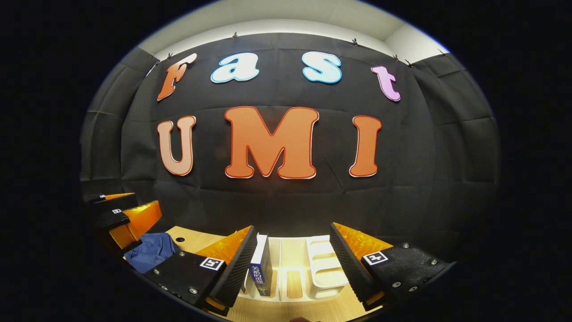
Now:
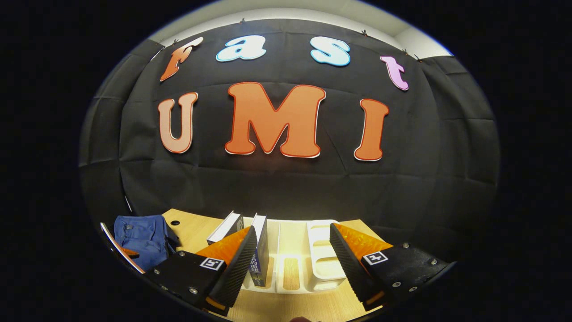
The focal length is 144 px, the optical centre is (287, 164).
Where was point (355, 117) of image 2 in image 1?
[348, 136]
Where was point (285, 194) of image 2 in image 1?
[285, 213]
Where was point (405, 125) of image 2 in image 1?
[398, 138]
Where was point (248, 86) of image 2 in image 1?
[243, 111]
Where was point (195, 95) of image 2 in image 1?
[192, 118]
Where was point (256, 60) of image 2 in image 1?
[250, 81]
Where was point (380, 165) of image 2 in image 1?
[376, 179]
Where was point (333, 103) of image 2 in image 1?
[326, 123]
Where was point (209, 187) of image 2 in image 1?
[212, 207]
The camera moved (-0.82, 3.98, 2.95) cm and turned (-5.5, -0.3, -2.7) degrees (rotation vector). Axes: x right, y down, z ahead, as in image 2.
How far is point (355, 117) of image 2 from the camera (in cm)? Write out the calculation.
In image 1: (348, 136)
Lens distortion: too large to triangulate
Depth by eye ≈ 50.2 cm
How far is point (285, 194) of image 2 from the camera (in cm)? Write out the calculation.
In image 1: (285, 213)
Lens distortion: too large to triangulate
Depth by eye ≈ 58.3 cm
